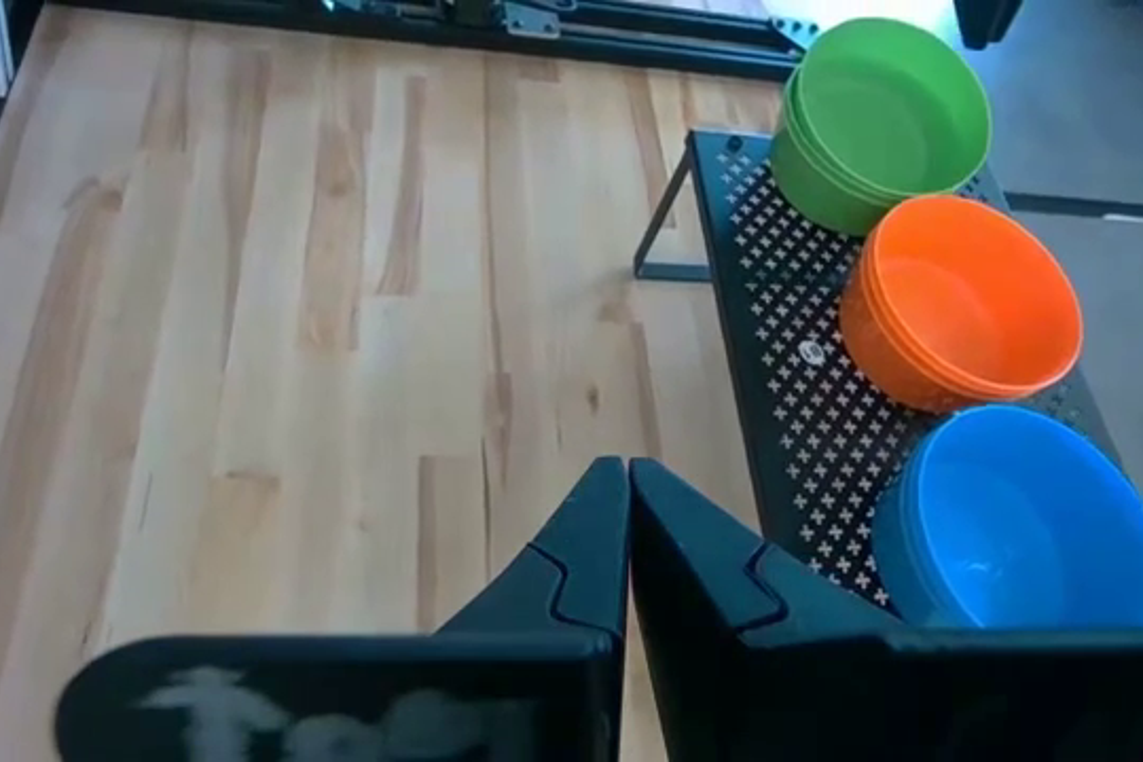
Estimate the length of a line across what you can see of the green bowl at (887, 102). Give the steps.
Actual size ≈ 12.1 cm
Edges: (807, 56), (983, 162)
Apparent size = √((983 - 807)² + (162 - 56)²) = 205 px
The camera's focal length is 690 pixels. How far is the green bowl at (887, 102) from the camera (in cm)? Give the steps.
Distance from the camera = focal length · actual size / apparent size = 690 · 12.1 / 205 = 40.7 cm
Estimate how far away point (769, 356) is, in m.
0.38
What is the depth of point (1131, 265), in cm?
215.9
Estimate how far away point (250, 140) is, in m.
0.56
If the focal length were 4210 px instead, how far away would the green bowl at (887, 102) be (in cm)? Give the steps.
Distance from the camera = focal length · actual size / apparent size = 4210 · 12.1 / 205 = 248.5 cm
